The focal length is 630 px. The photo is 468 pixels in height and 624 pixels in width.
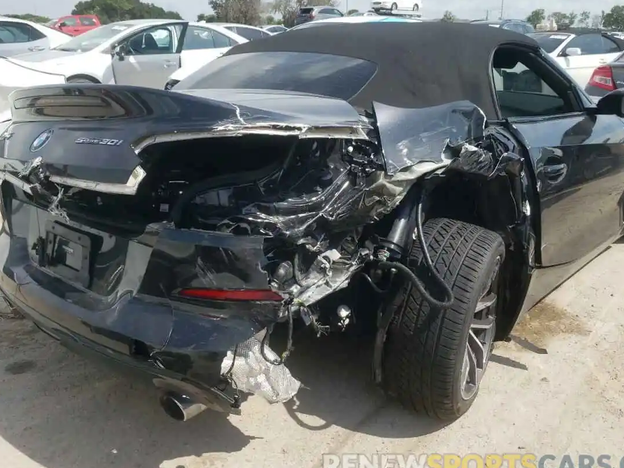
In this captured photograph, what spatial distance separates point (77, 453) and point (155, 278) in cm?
91

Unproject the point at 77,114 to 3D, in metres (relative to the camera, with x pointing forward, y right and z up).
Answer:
(2.23, -0.82, 0.42)

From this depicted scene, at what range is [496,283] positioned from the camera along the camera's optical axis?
2.92 m

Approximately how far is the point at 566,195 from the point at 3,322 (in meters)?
3.05

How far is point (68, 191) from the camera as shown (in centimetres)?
224

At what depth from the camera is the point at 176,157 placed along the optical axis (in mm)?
2172

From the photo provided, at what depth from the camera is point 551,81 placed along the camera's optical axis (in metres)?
3.59

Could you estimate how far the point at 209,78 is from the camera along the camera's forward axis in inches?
130

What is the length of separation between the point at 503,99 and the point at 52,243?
251cm

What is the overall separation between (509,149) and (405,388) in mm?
1143

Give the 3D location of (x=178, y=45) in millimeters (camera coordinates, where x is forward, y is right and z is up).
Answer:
(9219, -1950, 2762)

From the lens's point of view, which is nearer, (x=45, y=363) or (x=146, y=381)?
(x=146, y=381)

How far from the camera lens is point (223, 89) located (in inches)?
115

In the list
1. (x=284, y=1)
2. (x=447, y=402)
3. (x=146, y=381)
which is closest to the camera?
(x=146, y=381)

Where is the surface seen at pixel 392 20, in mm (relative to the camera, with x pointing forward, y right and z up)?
(3584, 463, 1231)

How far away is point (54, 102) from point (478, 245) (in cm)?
174

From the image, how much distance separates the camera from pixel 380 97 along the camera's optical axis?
9.13 ft

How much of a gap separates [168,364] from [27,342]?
1.64 metres

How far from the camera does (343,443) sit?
2581 millimetres

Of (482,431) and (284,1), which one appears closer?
(482,431)

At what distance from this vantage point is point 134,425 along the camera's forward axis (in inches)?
104

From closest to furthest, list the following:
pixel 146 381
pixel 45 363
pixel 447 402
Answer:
pixel 146 381 < pixel 447 402 < pixel 45 363

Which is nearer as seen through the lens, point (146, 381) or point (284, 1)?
point (146, 381)
